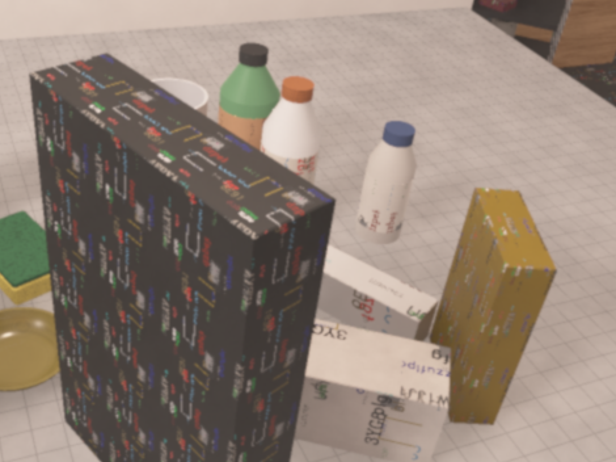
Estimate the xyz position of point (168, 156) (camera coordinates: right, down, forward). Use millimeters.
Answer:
(-65, -34, 363)

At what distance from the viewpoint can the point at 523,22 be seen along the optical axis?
2.277m

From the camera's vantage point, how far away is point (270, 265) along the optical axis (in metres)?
0.340

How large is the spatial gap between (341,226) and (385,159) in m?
0.102

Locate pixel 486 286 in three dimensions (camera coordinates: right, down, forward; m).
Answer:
(0.128, 0.040, 0.570)

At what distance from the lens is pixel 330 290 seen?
70.1cm

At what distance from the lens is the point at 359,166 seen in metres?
0.936

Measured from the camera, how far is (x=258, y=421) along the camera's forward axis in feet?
1.336

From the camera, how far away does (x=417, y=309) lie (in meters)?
0.671

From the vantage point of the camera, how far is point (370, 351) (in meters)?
0.584

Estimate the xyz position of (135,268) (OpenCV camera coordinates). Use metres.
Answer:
(-0.091, 0.020, 0.406)

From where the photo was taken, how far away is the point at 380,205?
78.7cm

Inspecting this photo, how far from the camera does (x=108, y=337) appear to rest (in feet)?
1.526
